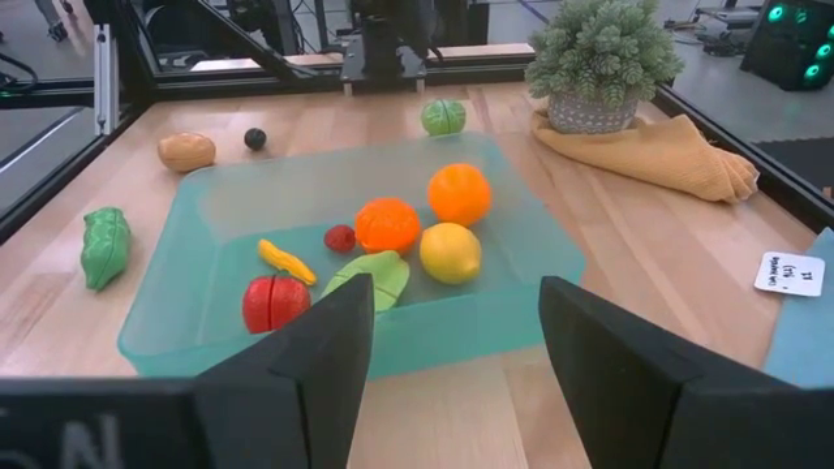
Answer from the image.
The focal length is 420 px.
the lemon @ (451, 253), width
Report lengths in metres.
0.043 metres
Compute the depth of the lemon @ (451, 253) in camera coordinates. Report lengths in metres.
0.297 metres
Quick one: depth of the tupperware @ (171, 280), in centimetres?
26.2 centimetres
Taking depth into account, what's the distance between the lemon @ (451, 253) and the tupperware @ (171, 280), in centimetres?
18.2 centimetres
